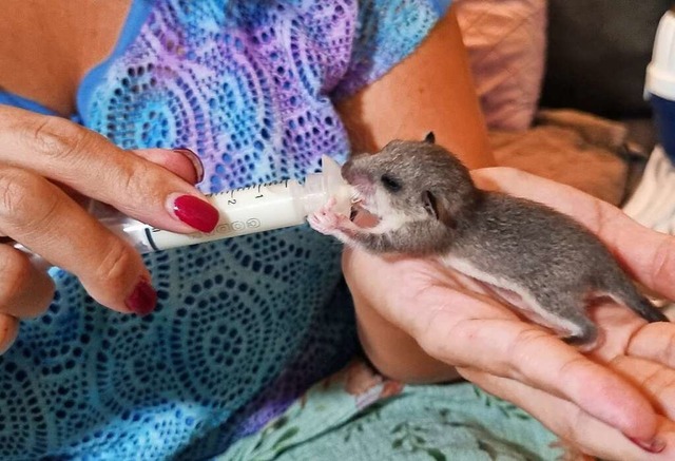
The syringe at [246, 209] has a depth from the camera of 31.6 cm.
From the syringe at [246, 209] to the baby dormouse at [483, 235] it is 7.3 cm.
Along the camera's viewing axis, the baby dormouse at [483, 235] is 34.4 cm out.
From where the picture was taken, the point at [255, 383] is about 37.4 cm away.
